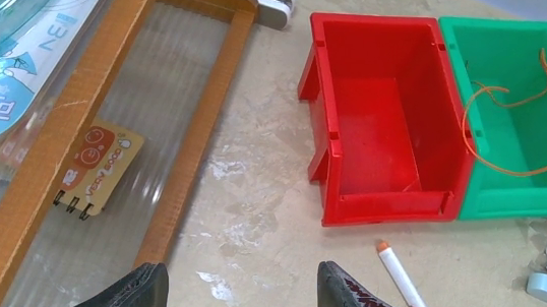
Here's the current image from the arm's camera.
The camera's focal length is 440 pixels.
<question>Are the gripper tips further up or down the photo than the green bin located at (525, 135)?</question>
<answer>Down</answer>
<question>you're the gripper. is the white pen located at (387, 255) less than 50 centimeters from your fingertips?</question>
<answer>Yes</answer>
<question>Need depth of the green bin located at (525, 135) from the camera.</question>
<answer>About 44.2 centimeters</answer>
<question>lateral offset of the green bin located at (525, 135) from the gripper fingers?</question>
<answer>27.4 centimeters to the right</answer>
